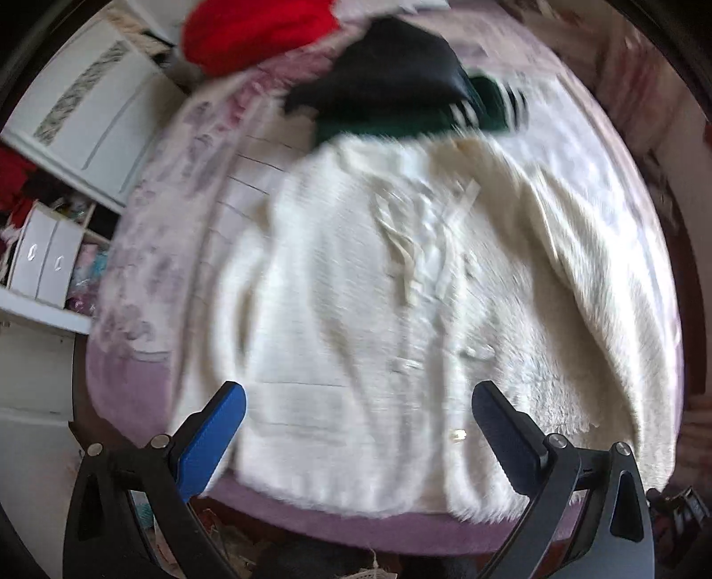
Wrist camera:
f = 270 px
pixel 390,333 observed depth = 32cm
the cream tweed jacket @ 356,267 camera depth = 36cm
